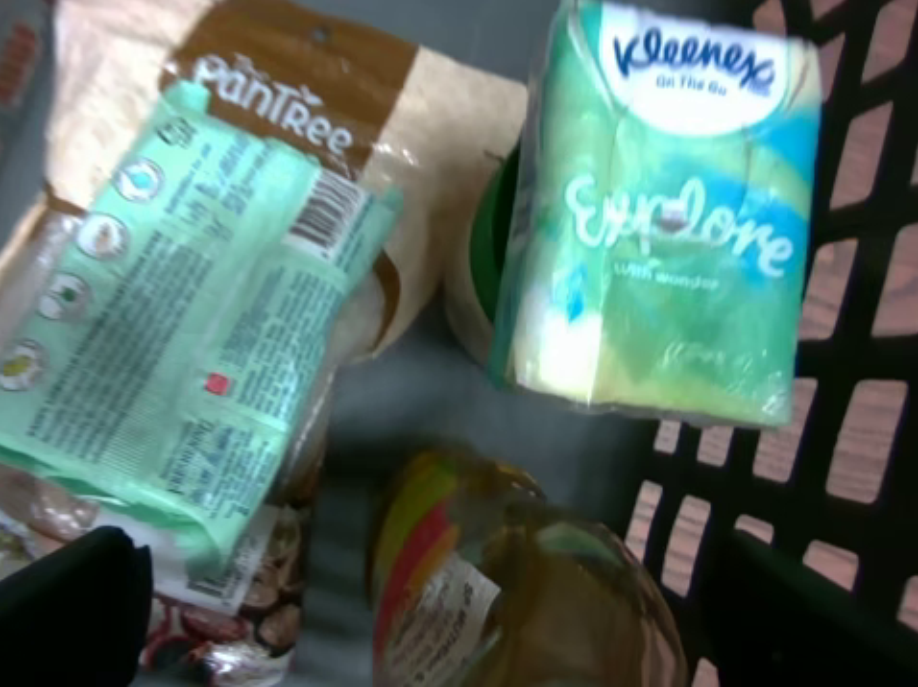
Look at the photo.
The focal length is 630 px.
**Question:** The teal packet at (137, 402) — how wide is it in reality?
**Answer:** I'd estimate 7.1 cm.

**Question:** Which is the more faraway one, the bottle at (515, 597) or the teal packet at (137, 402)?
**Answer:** The more distant is the teal packet.

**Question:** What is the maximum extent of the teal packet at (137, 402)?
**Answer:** About 11.0 cm, I think.

